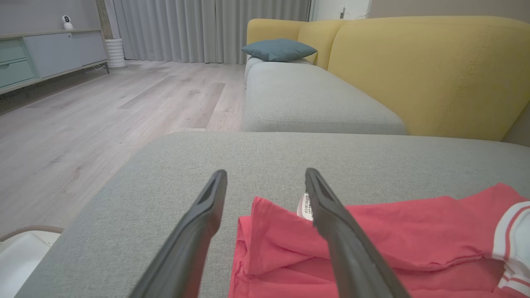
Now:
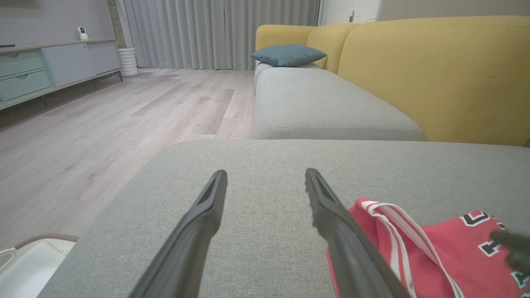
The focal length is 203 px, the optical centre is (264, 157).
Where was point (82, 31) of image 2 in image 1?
[66, 20]
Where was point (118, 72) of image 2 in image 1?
[105, 63]
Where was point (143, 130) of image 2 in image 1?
[130, 124]
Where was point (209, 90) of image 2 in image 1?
[199, 84]
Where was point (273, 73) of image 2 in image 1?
[264, 67]
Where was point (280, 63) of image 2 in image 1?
[270, 57]
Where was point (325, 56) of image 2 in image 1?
[316, 52]
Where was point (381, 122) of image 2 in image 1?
[367, 117]
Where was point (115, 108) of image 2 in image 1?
[101, 100]
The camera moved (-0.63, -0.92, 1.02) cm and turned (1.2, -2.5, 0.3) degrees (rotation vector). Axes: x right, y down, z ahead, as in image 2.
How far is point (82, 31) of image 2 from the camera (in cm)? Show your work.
In image 1: (66, 20)
Lens distortion: too large to triangulate
Estimated depth ≈ 217.0 cm
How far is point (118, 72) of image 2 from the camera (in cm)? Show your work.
In image 1: (105, 63)
Lens distortion: too large to triangulate
Estimated depth ≈ 250.8 cm
